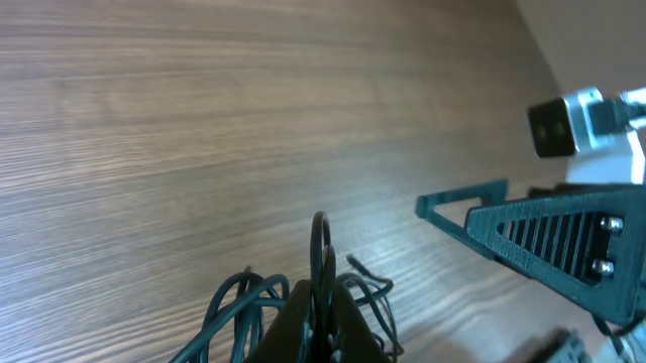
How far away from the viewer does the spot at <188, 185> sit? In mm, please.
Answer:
315 mm or so.
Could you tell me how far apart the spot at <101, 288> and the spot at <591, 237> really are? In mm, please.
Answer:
Approximately 329 mm.
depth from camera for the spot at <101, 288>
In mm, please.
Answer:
I'd say 259 mm.
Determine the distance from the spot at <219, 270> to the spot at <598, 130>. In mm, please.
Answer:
About 306 mm.
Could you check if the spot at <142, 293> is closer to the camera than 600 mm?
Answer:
Yes.
